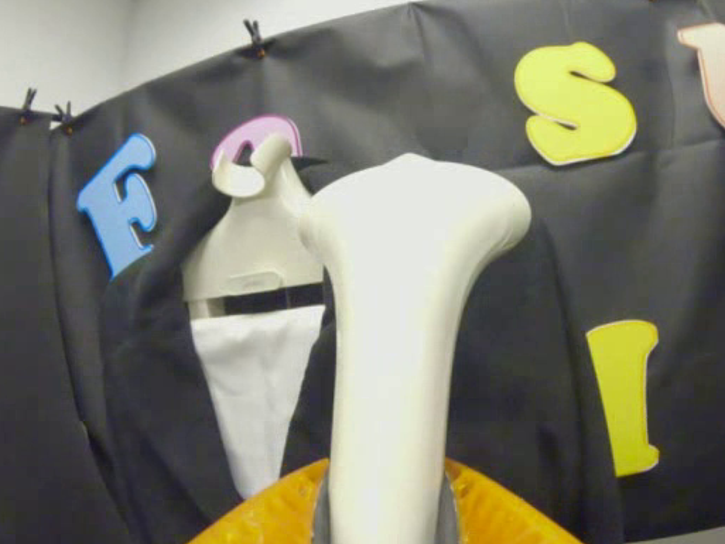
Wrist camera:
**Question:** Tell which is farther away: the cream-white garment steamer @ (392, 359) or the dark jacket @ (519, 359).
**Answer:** the dark jacket

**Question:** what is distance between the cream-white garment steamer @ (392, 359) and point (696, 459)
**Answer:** approx. 0.772 metres

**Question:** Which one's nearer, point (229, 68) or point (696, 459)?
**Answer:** point (696, 459)

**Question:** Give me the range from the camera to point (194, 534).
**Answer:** approx. 0.300 metres

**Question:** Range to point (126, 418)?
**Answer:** approx. 0.318 metres

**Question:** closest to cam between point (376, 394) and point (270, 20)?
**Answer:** point (376, 394)

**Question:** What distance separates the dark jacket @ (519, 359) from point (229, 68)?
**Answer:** approx. 0.913 metres

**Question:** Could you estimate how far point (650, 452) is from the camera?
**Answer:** approx. 0.568 metres

